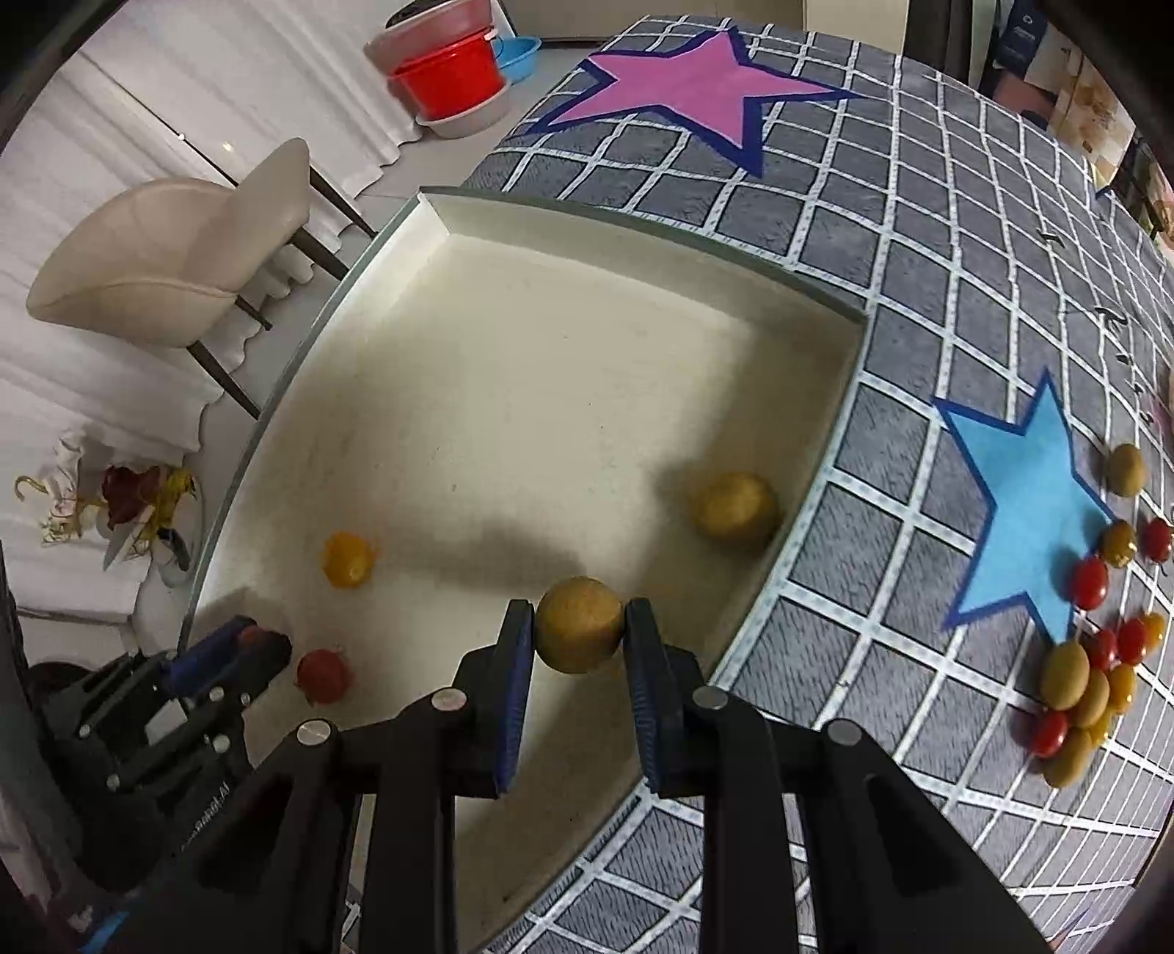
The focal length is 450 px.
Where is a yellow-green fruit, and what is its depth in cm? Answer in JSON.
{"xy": [579, 624], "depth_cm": 10.8}
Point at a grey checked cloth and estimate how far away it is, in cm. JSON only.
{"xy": [916, 293], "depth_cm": 14.0}
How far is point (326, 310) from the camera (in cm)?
17.4
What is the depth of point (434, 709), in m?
0.071
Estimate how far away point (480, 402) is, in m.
0.176
